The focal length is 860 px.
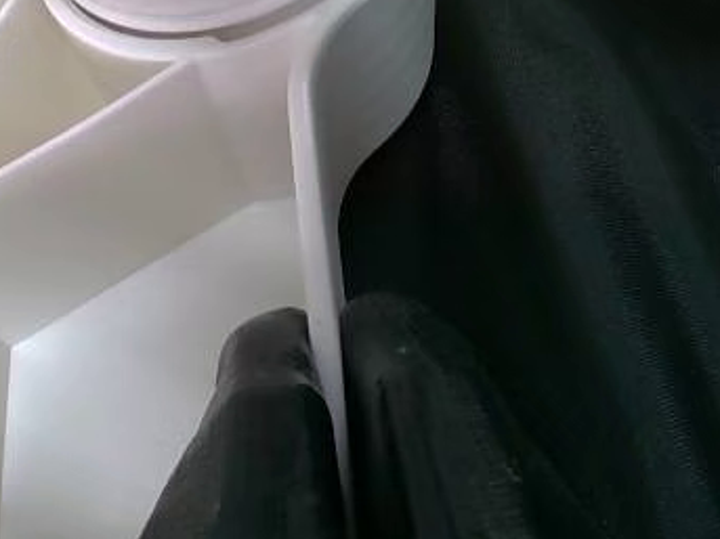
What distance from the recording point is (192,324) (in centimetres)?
13.3

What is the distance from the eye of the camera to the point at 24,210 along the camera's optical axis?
0.387 feet

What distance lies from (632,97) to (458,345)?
6.6 cm

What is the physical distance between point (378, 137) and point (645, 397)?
0.169 ft

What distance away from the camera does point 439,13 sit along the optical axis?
0.14 m

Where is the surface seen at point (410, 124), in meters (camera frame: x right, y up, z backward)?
(0.008, 0.022, -0.135)

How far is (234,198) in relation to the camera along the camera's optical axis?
5.34 inches

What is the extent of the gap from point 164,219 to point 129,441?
35 millimetres

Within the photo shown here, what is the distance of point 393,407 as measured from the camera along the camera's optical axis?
0.229 feet

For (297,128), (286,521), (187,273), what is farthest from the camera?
(187,273)

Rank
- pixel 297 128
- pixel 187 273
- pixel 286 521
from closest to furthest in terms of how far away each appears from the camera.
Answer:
pixel 286 521 → pixel 297 128 → pixel 187 273

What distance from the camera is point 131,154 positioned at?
0.12m

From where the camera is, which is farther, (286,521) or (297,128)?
(297,128)

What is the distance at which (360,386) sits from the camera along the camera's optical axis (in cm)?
7.5

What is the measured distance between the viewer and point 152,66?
11.3 cm

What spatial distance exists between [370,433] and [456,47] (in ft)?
0.28

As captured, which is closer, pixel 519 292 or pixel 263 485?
pixel 263 485

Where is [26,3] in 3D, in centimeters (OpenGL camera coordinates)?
(-5.2, 4.2, -13.0)

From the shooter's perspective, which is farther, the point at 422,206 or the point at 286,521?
the point at 422,206

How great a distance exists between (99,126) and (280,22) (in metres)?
0.03

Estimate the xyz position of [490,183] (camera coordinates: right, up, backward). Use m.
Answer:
(0.019, 0.013, -0.128)

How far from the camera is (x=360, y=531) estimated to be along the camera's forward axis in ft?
0.23

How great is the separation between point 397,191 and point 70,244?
5.0 centimetres
